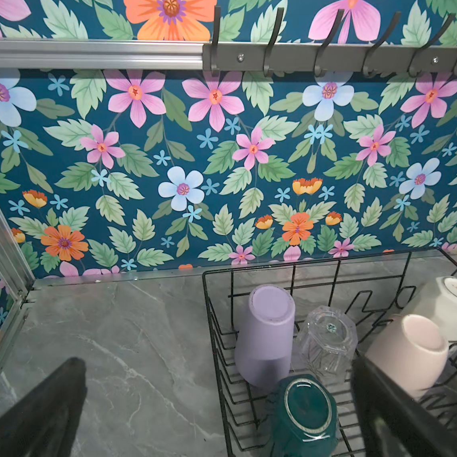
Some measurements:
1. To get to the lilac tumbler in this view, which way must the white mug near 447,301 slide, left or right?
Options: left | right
left
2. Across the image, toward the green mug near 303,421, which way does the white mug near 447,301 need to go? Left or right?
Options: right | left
left
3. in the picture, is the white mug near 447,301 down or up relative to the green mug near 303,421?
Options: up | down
up
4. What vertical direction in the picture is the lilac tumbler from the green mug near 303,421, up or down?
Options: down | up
up
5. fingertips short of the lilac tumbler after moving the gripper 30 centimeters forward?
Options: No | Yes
No
